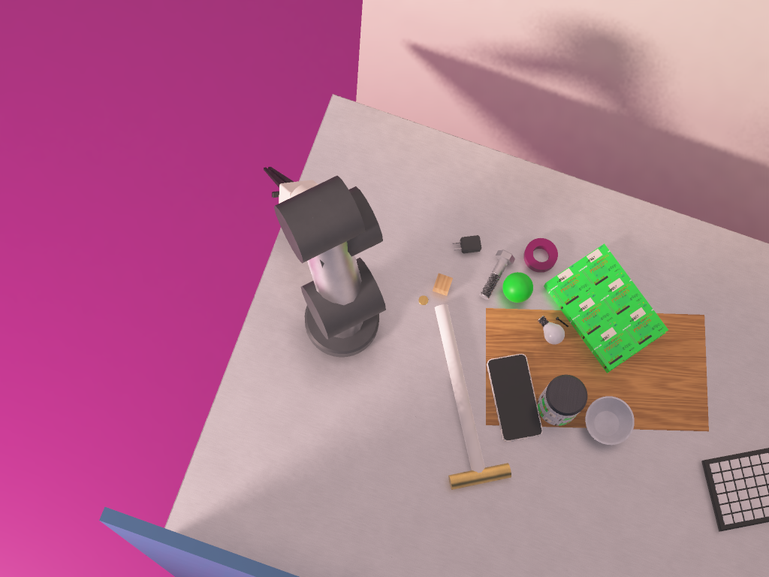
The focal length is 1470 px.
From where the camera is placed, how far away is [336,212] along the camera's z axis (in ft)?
7.639

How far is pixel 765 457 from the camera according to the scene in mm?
2662

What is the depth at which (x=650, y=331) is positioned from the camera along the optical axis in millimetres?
2706

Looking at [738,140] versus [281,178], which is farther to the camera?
[738,140]

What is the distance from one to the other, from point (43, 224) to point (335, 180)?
1291 mm

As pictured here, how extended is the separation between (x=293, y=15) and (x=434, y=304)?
1.158m

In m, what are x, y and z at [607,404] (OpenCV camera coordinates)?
(0.408, 0.212, 2.677)

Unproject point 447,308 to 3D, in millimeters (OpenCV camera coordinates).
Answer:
(116, 37, 2704)

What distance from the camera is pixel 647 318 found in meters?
2.712

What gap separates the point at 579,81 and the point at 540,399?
659 millimetres

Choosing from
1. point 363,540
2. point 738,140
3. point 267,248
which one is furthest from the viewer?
point 267,248

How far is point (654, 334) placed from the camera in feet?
8.873

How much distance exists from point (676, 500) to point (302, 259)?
2.765 feet

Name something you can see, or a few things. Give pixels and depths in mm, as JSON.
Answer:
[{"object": "block", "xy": [442, 284], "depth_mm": 2708}, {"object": "ball", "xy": [517, 287], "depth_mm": 2685}]

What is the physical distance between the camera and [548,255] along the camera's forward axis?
108.64 inches

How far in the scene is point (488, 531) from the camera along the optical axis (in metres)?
2.622

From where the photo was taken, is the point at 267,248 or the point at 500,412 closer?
the point at 500,412

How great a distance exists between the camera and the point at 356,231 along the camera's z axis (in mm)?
2359
